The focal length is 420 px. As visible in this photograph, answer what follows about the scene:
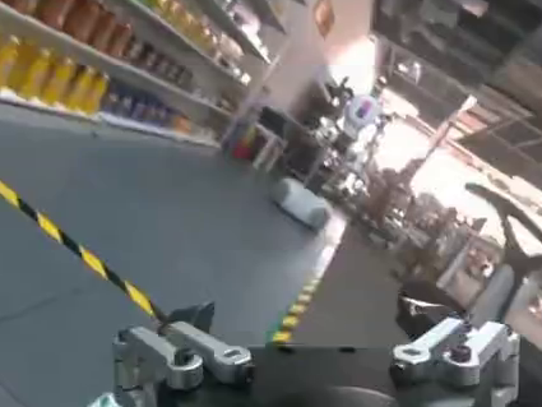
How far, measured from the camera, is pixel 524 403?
2.134 feet

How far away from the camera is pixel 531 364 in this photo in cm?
71.4

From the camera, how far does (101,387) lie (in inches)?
33.46

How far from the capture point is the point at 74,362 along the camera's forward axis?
87.0cm

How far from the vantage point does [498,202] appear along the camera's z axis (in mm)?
744

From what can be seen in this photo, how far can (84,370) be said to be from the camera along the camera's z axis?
868mm

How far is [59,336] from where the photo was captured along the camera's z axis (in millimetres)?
909

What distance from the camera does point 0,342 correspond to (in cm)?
80.7
